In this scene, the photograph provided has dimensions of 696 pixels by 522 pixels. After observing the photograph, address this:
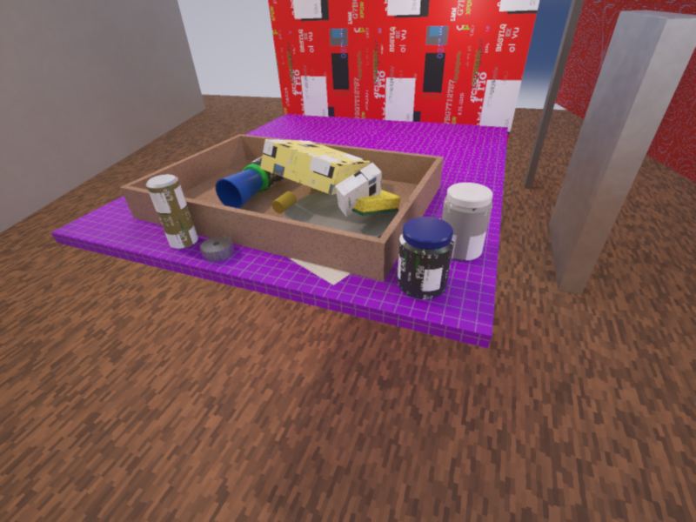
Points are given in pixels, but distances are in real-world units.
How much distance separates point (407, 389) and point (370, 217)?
76.1cm

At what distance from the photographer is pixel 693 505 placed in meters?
0.94

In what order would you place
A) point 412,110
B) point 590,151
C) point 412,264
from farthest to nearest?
1. point 590,151
2. point 412,110
3. point 412,264

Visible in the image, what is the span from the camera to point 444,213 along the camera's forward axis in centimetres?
59.9

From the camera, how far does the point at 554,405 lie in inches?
46.45

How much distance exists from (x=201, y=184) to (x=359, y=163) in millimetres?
435

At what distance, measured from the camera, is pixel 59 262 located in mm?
1990

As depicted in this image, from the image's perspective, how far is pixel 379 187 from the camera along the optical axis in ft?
2.22

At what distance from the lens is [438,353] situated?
1.37 meters

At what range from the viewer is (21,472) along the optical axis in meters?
1.07

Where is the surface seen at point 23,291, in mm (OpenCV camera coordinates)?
(-1638, 156, 1786)

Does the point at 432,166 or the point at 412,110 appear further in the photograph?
the point at 412,110

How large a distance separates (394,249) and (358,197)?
0.13m

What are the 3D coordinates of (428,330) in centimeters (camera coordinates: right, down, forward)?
(11.8, 10.2, 52.1)

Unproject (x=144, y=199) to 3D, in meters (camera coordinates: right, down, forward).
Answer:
(-0.427, -0.129, 0.744)

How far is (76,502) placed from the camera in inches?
39.38

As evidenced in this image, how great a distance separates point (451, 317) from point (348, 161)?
420 millimetres

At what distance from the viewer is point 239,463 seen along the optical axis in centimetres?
106.9

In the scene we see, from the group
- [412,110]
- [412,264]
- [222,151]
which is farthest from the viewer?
[412,110]

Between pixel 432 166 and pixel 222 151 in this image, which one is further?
pixel 222 151

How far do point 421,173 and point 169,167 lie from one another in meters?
0.60

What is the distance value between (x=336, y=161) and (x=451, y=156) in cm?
47.1

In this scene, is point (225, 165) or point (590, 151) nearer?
point (225, 165)
